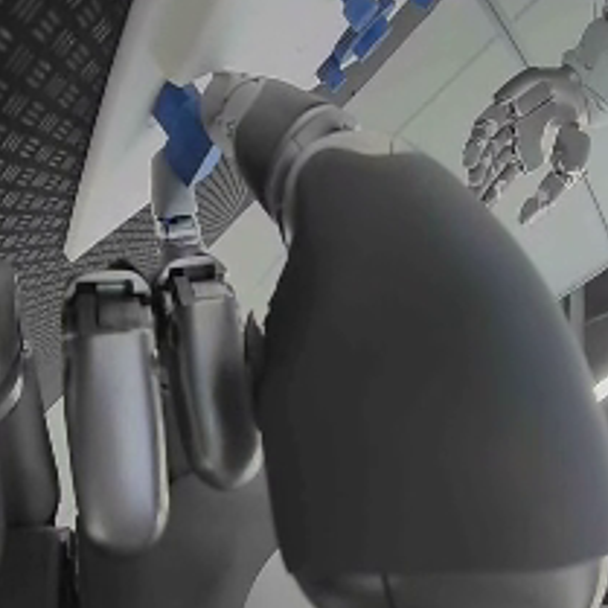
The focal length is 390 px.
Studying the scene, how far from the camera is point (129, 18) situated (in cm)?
8.6

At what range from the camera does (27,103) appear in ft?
0.26

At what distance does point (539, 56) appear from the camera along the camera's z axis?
116.6cm

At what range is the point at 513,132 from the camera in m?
0.38

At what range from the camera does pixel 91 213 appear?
0.15 meters

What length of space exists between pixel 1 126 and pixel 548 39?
1.59m

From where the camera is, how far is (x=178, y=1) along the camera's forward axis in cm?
8.1

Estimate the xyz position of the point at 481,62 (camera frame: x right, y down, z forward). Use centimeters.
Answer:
(68.0, -70.0, 127.9)

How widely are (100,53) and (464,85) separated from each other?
1540 millimetres

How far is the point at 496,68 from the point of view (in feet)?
4.17

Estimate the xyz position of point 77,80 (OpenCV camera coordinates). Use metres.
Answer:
(-0.063, -0.048, 0.090)

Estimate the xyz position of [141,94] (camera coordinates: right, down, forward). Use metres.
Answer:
(-0.052, -0.053, 0.111)

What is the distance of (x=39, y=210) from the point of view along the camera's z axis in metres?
0.12

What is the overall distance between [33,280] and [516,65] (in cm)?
157.1

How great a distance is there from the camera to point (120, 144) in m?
0.13

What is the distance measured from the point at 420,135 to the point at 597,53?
121.7cm
